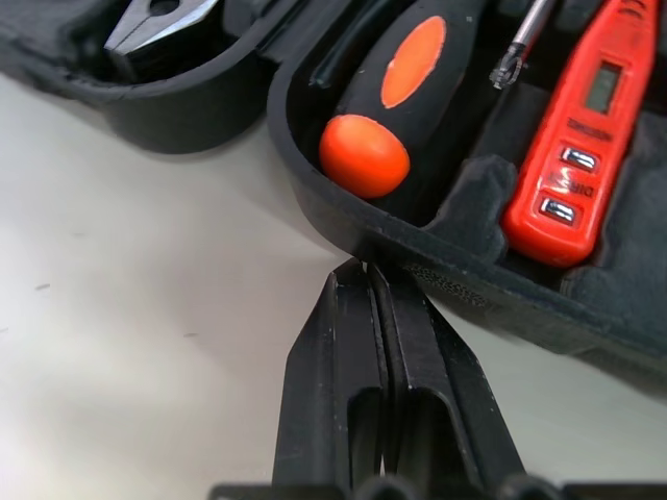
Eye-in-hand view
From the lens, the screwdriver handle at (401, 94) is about 0.094 metres away.
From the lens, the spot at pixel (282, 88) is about 0.088 metres away.
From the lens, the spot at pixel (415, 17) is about 0.101 metres away.
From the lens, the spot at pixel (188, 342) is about 0.097 metres away.
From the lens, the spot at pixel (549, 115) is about 0.099 metres away.
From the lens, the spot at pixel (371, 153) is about 0.091 metres away.
